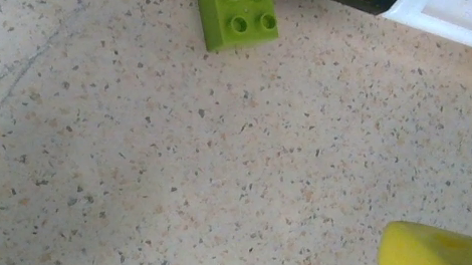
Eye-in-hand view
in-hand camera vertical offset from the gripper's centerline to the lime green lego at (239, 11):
up by 24 mm
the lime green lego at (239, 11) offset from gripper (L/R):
right by 25 mm
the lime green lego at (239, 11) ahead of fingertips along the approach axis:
119 mm
